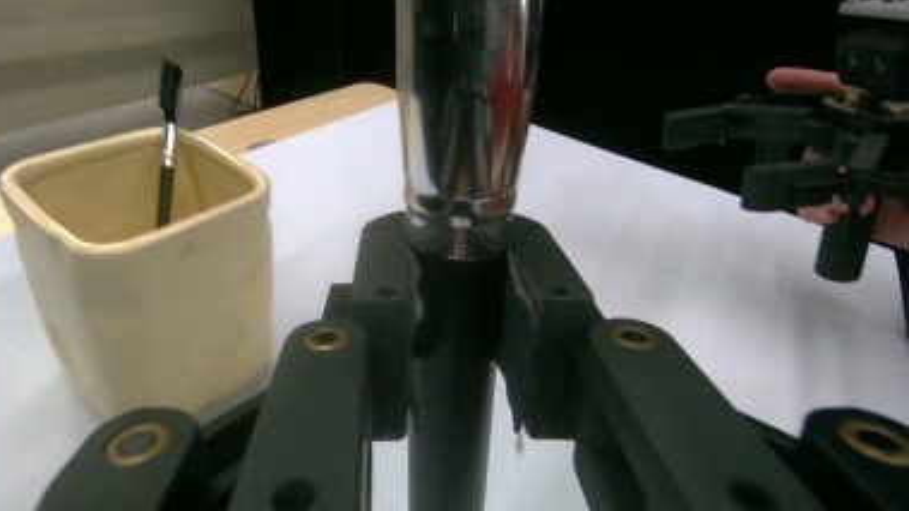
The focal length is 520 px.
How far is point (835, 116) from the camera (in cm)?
29.1
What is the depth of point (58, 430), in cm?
22.8
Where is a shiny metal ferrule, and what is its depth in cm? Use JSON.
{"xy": [480, 145], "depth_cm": 7.3}
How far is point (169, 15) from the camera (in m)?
1.499
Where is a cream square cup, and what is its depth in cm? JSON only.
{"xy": [152, 296], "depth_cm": 18.3}
